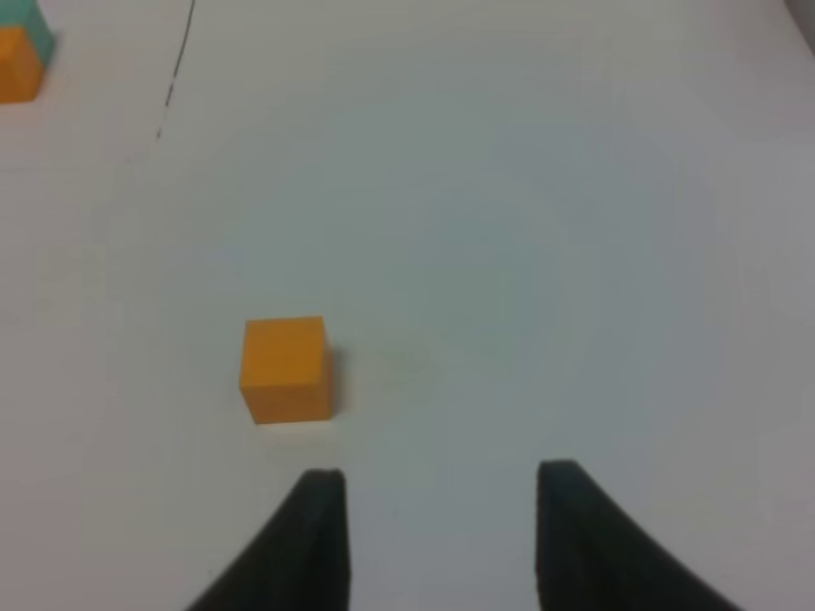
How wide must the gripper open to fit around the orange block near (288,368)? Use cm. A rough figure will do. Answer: 5 centimeters
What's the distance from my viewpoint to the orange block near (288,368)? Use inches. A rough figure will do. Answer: 15 inches
